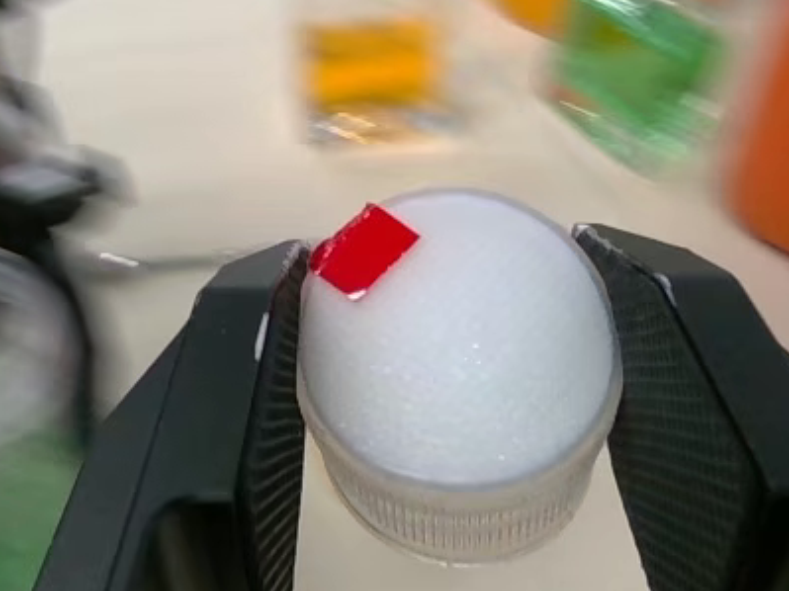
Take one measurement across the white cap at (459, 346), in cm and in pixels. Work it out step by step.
True size ≈ 4.3 cm
Endpoints: (459, 190), (459, 562)
Apparent size = 562 - 190 = 372 px
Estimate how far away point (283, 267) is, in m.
0.085
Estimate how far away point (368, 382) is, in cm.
8.2
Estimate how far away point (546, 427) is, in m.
0.077
